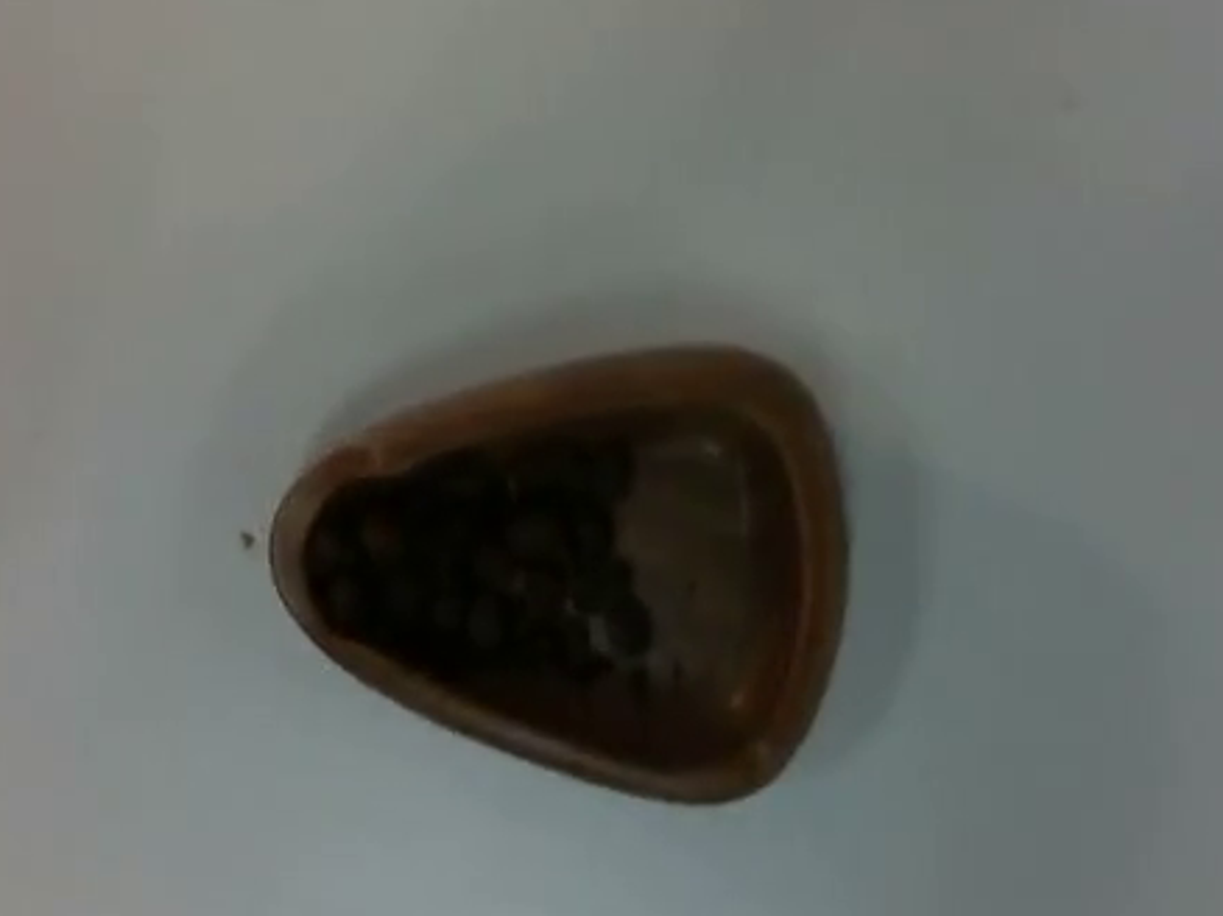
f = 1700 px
Question: Would you mind estimating how wide the bowl is (cm)? Number only.
Answer: 6.7

Question: Tell me the actual length of the bowl. I need it in cm. Number only.
Answer: 9.4

